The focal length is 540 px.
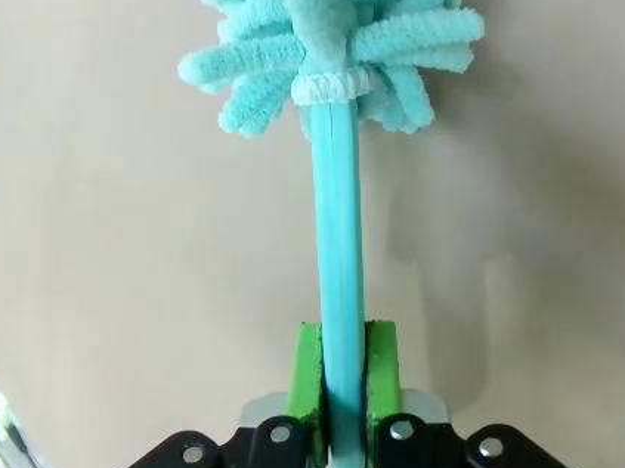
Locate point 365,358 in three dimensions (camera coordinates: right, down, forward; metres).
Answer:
(0.013, 0.030, 0.125)

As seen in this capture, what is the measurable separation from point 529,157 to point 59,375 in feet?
0.88

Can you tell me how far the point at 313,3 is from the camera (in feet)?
0.31

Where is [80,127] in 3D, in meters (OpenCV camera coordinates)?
(-0.114, -0.051, 0.242)

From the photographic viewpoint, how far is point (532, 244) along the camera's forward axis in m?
0.17

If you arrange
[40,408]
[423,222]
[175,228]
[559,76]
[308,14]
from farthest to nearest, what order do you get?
[40,408], [175,228], [423,222], [559,76], [308,14]

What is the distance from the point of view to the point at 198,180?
0.22 m

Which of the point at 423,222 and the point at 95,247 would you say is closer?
the point at 423,222

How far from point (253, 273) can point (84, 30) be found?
0.15 metres

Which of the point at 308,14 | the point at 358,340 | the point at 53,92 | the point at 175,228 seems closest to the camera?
the point at 308,14

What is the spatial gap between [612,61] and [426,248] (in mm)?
89

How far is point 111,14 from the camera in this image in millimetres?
225

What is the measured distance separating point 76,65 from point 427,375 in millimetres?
214

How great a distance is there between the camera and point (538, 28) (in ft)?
0.50

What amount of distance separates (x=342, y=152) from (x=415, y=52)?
2.6cm

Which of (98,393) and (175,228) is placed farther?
(98,393)

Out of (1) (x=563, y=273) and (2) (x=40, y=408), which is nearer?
(1) (x=563, y=273)

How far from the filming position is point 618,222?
152 millimetres

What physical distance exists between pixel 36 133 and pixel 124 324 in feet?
0.37

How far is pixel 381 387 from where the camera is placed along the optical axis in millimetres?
115

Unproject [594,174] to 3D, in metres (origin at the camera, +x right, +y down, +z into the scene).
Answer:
(0.090, -0.018, 0.153)

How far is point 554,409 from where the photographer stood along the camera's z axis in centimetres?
17.0

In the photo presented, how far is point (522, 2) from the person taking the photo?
0.505ft
